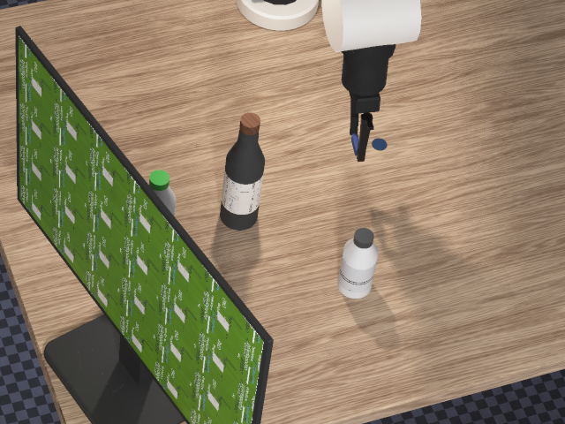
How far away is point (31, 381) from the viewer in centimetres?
404.0

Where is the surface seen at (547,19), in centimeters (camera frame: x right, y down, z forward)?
(46.2, -33.4, 364.3)

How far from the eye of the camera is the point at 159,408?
3061mm

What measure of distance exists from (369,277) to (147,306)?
448 millimetres

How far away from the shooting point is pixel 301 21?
356.3 centimetres

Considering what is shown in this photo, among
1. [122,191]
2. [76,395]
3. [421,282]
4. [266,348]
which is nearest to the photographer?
[266,348]

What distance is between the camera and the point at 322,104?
3.472m

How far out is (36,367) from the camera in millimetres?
4060

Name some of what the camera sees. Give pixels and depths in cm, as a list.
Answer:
- monitor (131,272): 288.2 cm

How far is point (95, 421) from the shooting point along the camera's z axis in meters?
3.037

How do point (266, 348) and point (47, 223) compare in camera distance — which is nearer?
point (266, 348)

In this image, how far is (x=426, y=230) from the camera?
3327 mm

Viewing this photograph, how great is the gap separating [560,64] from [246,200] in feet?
2.212

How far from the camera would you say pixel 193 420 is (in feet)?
9.575

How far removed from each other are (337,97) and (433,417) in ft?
2.815

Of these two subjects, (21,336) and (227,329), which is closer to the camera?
(227,329)

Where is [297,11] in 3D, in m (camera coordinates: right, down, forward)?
(0.025, -0.339, 3.550)

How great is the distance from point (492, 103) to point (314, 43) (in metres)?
0.318
